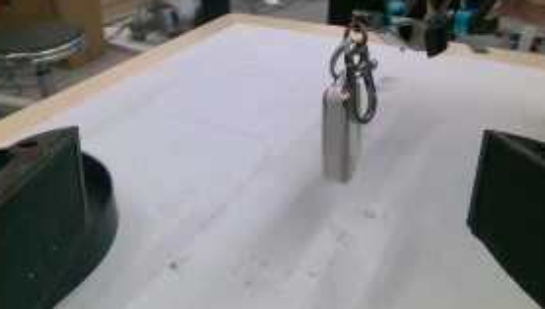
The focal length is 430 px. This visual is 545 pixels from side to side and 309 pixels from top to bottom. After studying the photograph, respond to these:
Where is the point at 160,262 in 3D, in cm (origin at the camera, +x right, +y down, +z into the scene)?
(-7.4, 7.1, 28.1)

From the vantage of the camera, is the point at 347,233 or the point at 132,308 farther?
the point at 347,233

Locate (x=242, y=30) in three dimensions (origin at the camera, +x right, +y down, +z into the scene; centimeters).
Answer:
(-5.0, -20.4, 69.0)

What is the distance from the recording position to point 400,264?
0.943ft

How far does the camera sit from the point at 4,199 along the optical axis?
6.0 centimetres

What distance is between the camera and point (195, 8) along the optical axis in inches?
94.38

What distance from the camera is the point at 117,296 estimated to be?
25.8 cm

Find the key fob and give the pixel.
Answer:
(341,128)

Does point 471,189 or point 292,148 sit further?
point 292,148

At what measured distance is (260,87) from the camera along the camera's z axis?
20.02 inches

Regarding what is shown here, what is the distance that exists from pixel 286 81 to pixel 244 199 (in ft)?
0.749

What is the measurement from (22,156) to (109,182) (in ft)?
0.804

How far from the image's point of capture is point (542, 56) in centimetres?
62.0

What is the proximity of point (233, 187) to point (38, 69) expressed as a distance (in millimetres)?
1237

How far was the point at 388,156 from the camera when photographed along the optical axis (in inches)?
15.42

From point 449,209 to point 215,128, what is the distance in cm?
22.0

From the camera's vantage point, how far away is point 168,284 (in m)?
0.267

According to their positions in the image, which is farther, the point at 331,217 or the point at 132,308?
the point at 331,217
